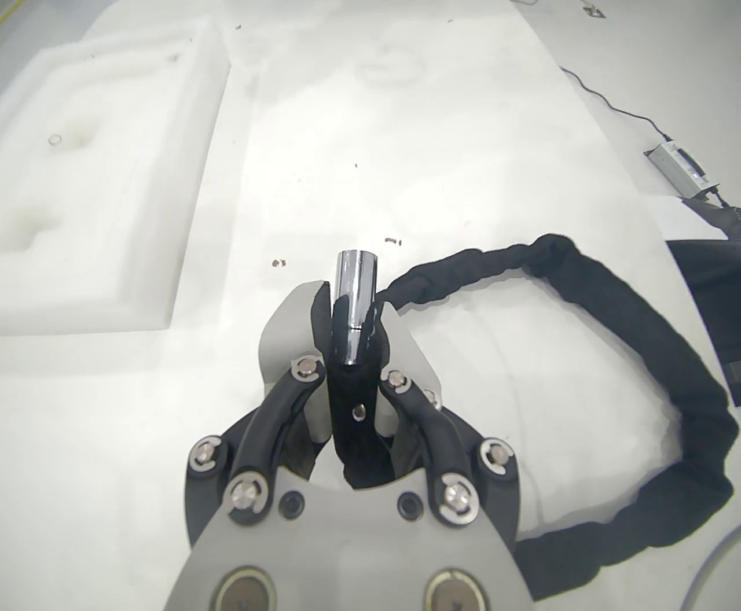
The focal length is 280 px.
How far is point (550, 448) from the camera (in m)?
0.143
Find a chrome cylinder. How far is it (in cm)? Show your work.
Location: (354, 287)
Edges: (333, 306), (372, 308)
Apparent size = √((372 − 333)² + (308 − 306)²) = 39 px
Real size ≈ 1.7 cm
Distance from the camera = focal length × real size / apparent size = 280 × 1.7 / 39 = 12.2 cm
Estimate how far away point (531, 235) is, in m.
0.193
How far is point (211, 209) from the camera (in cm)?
20.9
